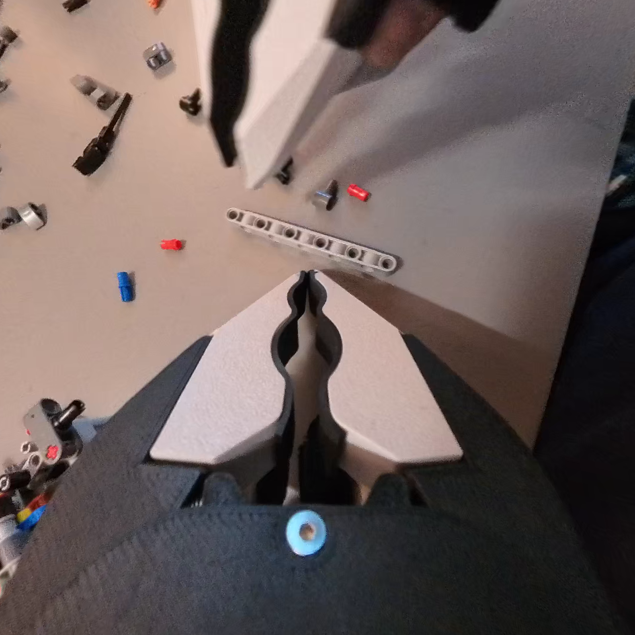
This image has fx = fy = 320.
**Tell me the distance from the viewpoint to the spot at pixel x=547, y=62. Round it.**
Around 16 centimeters.

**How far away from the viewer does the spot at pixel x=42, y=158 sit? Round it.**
Around 20 centimeters.

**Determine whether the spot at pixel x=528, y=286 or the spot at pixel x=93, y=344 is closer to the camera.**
The spot at pixel x=528, y=286.

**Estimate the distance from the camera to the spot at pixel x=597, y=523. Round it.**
Around 11 centimeters.

